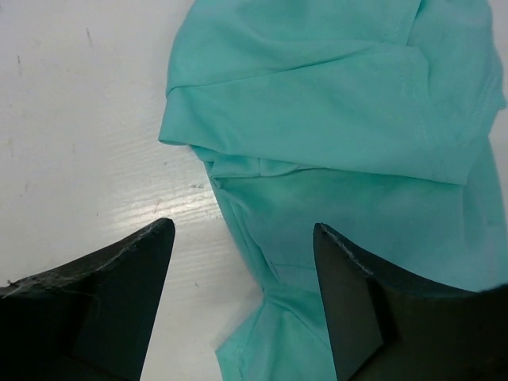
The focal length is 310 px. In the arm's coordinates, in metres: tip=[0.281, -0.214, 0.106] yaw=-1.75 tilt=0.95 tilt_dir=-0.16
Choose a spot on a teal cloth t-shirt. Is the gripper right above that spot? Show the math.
Teal cloth t-shirt: pixel (343, 114)
Going straight down, the gripper lands at: (249, 223)
Gap right in the picture ~ 0.060 m
Gap up in the picture ~ 0.071 m
Picture right, in the arm's axes = (cos(yaw), sin(yaw)) = (cos(-1.75), sin(-1.75)) = (-0.178, -0.984)
Picture up, in the arm's axes = (-sin(yaw), cos(yaw)) = (0.984, -0.178)
Move = gap right * picture right + gap up * picture up = 0.060 * (-0.178, -0.984) + 0.071 * (0.984, -0.178) = (0.059, -0.072) m
Goal = tip + move = (0.281, -0.214) + (0.059, -0.072) = (0.340, -0.286) m
Length of the move = sqrt(0.059**2 + (-0.072)**2) = 0.093 m
Lined up (within 0.02 m)? 0.093 >= 0.02, so no
